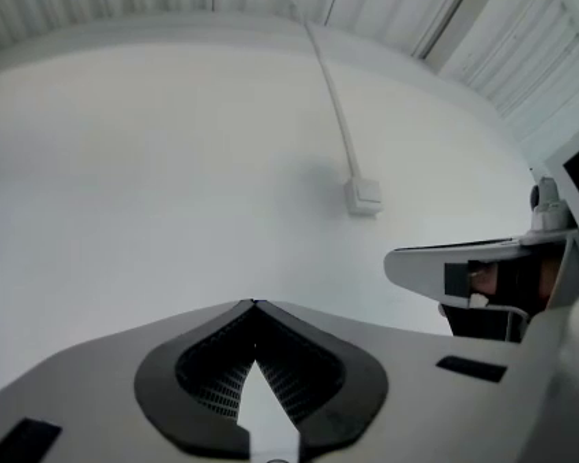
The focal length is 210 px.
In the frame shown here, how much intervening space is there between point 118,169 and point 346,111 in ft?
2.474

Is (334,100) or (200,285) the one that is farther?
(334,100)

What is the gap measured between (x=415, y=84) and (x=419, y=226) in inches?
35.92

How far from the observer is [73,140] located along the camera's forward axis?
37.5 centimetres

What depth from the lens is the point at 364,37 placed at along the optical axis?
996mm

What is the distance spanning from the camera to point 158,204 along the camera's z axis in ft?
1.349

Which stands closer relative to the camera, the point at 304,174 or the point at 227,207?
the point at 227,207

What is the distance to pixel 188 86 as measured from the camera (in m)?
0.527

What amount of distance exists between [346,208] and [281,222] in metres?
0.183

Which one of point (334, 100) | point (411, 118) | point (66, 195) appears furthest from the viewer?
point (411, 118)

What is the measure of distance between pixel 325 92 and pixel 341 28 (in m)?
0.857

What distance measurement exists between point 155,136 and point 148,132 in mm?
30

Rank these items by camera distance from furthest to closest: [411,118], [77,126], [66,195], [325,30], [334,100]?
[325,30] → [411,118] → [334,100] → [77,126] → [66,195]

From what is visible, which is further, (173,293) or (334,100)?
(334,100)

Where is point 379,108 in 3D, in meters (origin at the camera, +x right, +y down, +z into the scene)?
(0.381, -0.475, 0.725)

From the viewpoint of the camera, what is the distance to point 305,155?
1.820ft

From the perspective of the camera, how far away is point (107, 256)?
0.350 m

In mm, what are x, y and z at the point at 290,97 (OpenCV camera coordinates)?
(17, -450, 614)

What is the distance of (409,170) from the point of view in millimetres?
655

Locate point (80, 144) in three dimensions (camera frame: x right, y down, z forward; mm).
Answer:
(-602, -234, 379)

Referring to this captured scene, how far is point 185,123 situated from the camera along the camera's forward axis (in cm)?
48.6

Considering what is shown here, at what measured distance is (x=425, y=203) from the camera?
0.631 m

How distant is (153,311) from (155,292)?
0.039 metres
